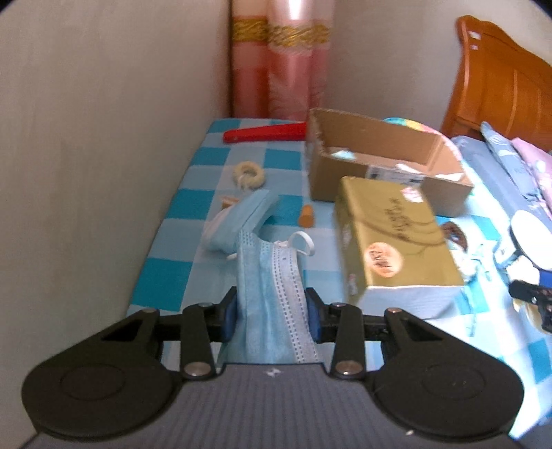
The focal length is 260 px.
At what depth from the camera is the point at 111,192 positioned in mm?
176

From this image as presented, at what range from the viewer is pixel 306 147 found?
1.235ft

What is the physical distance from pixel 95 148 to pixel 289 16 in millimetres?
454

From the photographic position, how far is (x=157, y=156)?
25.6 centimetres

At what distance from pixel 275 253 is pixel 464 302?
232 millimetres

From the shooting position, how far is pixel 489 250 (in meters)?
0.273

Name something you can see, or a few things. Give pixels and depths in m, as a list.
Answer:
- checked tablecloth (179, 207): 0.298 m
- blue face mask (269, 287): 0.134 m
- gold tissue pack (390, 238): 0.194 m

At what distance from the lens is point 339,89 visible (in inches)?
39.65

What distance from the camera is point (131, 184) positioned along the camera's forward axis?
8.12 inches

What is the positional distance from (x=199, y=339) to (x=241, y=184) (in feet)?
0.885

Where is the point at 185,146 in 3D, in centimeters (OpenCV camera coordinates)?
(-12.6, -12.3, 33.9)

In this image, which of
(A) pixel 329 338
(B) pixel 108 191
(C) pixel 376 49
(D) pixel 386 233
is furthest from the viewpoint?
(C) pixel 376 49

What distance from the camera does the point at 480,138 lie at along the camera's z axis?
2.858 ft

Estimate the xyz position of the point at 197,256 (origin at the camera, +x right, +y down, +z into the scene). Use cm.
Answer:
(-7.7, 2.4, 25.2)

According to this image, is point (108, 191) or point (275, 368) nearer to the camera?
point (275, 368)

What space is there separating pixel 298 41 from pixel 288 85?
0.104 m

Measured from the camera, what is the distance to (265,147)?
404mm

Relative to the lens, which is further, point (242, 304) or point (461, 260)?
point (461, 260)
